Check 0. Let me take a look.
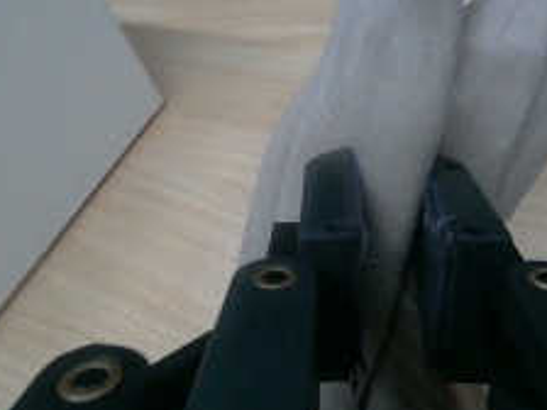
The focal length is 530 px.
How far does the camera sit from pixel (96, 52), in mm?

282 millimeters.

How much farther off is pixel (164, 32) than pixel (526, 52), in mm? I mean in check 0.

275 millimeters.

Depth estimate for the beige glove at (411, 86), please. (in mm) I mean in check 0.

102 millimeters.

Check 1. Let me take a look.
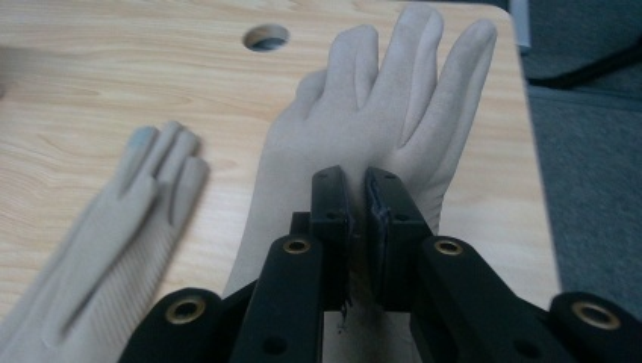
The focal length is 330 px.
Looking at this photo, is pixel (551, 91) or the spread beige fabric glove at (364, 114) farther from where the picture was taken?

Pixel (551, 91).

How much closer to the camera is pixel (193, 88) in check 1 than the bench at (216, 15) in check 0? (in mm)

71 millimeters.

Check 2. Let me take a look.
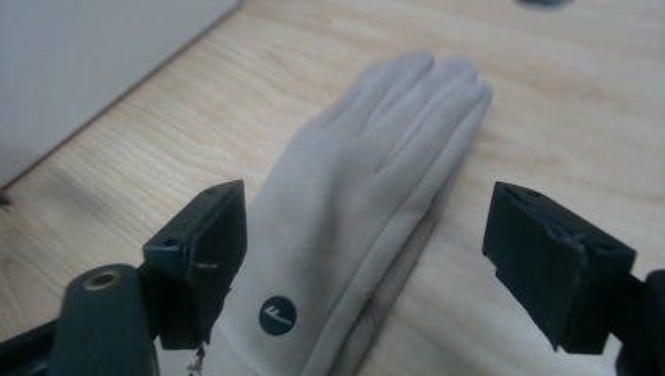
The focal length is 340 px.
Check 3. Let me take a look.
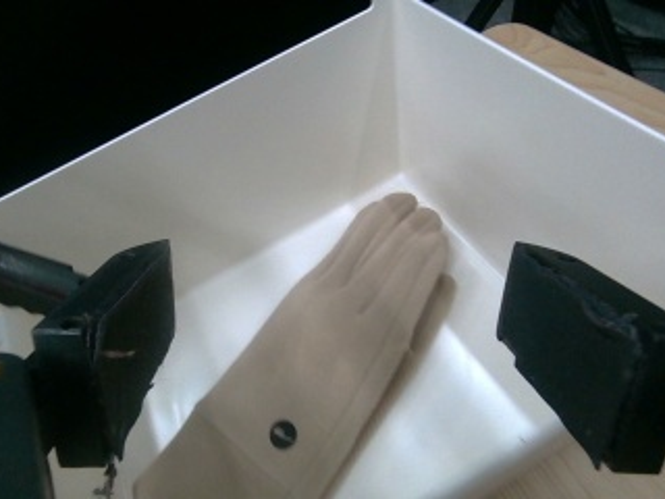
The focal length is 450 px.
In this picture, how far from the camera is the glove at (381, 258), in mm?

278 millimeters.

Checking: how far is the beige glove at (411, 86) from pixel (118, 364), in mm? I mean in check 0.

72 millimeters.

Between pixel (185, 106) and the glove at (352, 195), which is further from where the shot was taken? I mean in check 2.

Pixel (185, 106).

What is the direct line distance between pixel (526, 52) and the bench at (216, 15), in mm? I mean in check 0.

305 millimeters.

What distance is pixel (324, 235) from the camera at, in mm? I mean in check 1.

74 millimeters.

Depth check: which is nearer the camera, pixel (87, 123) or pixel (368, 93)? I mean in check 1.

Pixel (368, 93).

